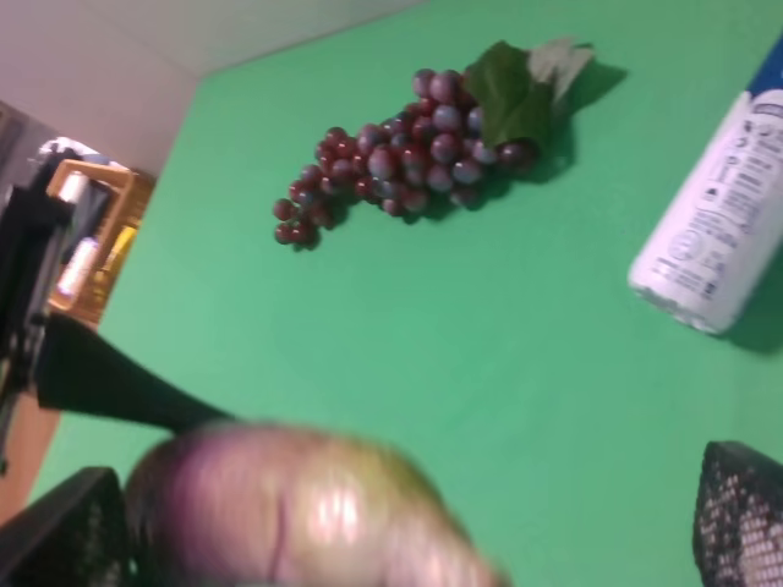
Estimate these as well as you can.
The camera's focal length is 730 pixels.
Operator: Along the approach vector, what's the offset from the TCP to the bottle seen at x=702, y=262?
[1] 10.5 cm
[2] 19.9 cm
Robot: 2
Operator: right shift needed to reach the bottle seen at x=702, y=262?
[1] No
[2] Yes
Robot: 2
